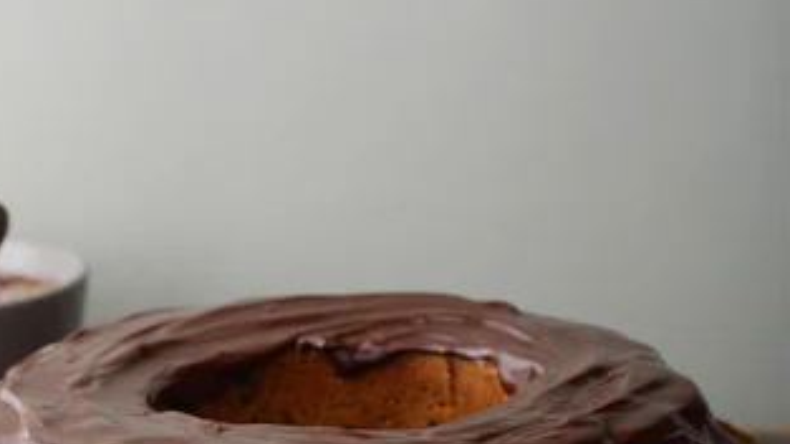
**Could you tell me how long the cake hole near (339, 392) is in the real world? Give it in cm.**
9.4

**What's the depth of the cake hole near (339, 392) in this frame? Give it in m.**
0.875

